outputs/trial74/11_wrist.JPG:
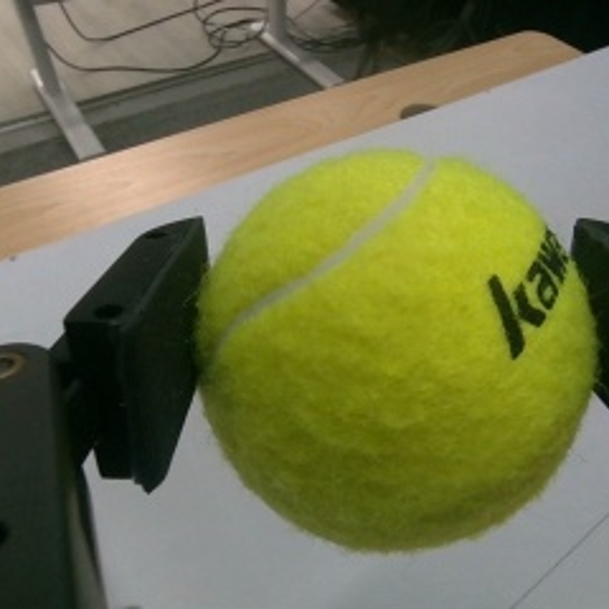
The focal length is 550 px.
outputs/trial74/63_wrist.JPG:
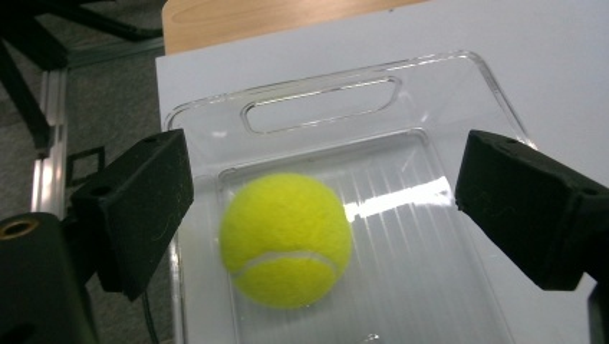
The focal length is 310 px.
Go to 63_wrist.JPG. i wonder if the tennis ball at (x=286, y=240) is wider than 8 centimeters No.
